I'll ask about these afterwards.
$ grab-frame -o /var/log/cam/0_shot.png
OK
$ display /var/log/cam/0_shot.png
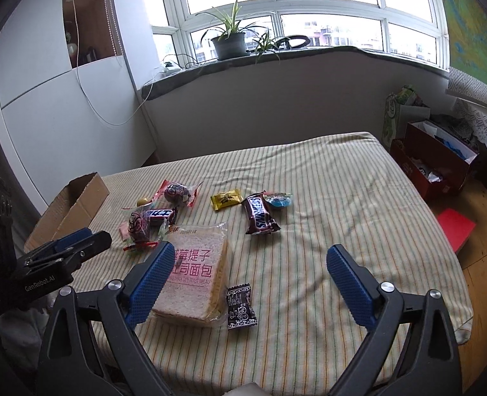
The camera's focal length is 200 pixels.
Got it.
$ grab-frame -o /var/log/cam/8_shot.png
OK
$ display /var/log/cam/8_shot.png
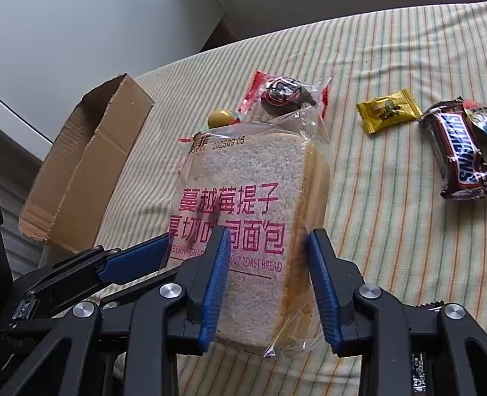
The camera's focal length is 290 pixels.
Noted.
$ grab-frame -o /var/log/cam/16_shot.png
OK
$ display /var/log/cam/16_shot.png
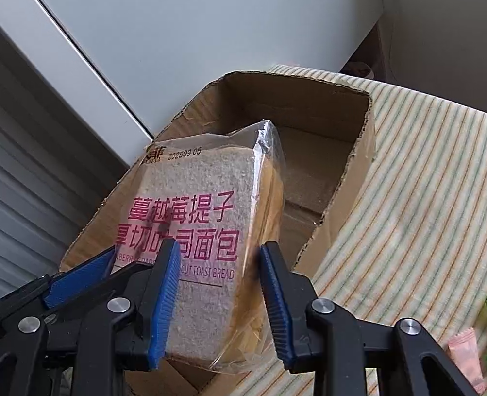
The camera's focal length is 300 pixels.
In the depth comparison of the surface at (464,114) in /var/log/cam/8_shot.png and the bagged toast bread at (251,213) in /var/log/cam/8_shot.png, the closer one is the bagged toast bread at (251,213) in /var/log/cam/8_shot.png.
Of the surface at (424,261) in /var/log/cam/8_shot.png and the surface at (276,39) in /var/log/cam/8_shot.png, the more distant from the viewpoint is the surface at (276,39) in /var/log/cam/8_shot.png.
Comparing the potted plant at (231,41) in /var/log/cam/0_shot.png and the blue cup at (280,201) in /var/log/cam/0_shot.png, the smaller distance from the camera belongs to the blue cup.
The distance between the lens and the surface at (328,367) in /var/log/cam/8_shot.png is 0.146 m.
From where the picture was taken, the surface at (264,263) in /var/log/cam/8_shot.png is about 0.116 m away.
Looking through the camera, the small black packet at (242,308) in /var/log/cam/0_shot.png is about 0.167 m away.
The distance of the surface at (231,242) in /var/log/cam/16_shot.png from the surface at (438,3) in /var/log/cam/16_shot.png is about 0.685 m.
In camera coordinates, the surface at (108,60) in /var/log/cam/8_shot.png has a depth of 0.512 m.
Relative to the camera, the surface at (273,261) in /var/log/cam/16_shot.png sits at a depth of 0.105 m.
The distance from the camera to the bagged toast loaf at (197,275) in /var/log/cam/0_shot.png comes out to 0.175 m.
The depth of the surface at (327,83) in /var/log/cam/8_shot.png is 0.222 m.
